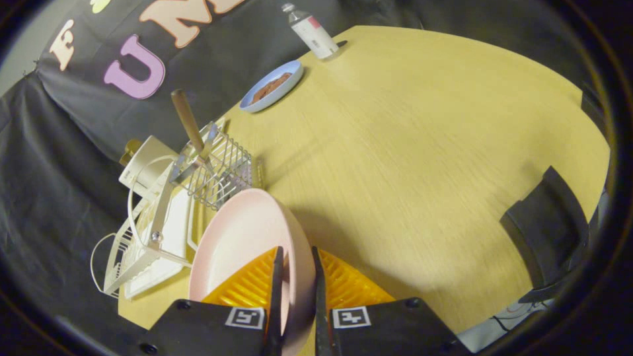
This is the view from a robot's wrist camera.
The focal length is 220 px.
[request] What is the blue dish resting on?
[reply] The yellowish wooden table
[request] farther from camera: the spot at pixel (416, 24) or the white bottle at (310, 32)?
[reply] the spot at pixel (416, 24)
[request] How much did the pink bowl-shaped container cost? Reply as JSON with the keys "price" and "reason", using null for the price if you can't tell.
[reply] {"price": null, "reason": "I can't tell what it cost from a photo."}
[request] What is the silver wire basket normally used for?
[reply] Holding utensils
